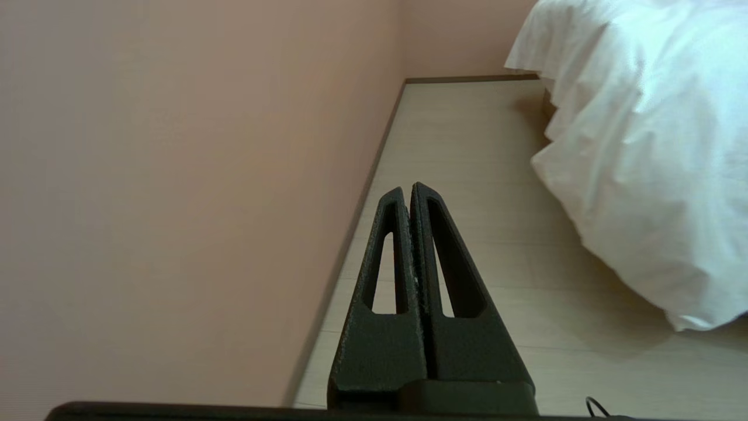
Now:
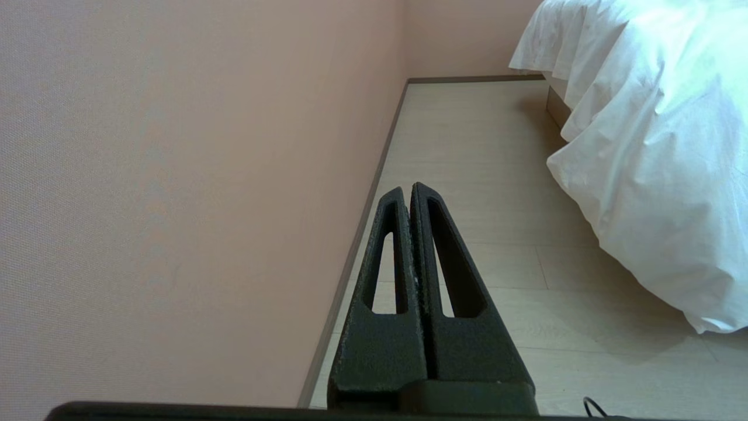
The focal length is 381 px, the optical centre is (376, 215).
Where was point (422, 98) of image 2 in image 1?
[419, 98]
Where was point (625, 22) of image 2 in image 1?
[607, 22]
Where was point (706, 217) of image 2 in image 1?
[683, 215]
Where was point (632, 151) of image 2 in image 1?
[612, 150]
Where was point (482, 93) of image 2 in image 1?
[479, 93]
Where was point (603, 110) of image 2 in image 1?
[584, 110]
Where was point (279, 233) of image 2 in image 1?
[261, 232]
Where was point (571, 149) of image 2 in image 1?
[555, 148]
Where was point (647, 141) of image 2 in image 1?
[626, 140]
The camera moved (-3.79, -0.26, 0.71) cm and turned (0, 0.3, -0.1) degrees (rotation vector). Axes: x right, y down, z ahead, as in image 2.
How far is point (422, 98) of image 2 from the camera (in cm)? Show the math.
Same point in image 1: (419, 98)
Lens distortion: small
With the camera's turn undone = (419, 98) rotated by (0, -0.3, 0.1) degrees = (417, 98)
Parallax in x = 417 - 422 = -5 px, too small to triangulate
Estimated depth ~ 254.3 cm
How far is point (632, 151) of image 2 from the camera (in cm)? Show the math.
Same point in image 1: (612, 150)
Lens distortion: small
With the camera's turn undone = (612, 150) rotated by (0, -0.3, 0.1) degrees = (609, 151)
Parallax in x = 609 - 632 = -23 px
Pixels from centre = 609 - 376 = 233 px
Depth = (focal length * move right - pixels from centre * move ahead) / parallax = (381 * (-3.79) - 233 * 0.71) / (-23) = (-1443.99 - 165.43) / (-23) = -1609.42 / (-23) = 70.0 cm
